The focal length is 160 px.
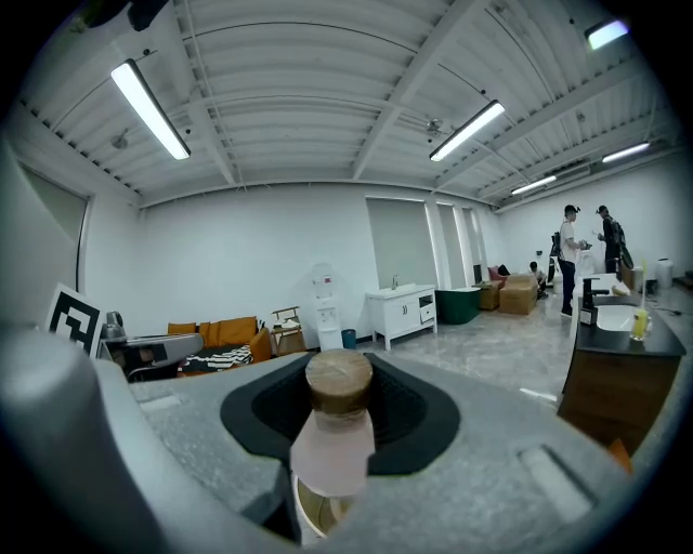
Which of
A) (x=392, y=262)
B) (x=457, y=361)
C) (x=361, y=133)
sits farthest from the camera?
(x=392, y=262)

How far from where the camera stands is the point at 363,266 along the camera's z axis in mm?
2572

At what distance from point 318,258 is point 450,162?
2.890 metres

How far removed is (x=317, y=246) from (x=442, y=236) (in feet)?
8.576

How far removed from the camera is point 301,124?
1453mm

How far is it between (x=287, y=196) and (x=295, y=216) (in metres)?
0.374

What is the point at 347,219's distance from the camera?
2579mm

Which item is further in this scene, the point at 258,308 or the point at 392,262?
the point at 392,262

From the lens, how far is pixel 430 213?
313.8 cm

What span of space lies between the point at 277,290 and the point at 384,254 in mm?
1836

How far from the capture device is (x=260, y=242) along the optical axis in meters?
2.205

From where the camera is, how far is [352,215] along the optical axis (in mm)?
2608

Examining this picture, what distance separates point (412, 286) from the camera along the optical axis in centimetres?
270.6

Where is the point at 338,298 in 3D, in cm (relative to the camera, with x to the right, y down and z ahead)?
(-6.2, 38.3, 243.7)

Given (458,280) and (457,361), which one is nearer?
(457,361)

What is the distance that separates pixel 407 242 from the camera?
9.717 ft

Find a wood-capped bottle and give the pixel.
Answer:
[335,434]

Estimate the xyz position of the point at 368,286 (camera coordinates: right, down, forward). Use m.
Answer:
(0.414, 0.215, 2.567)
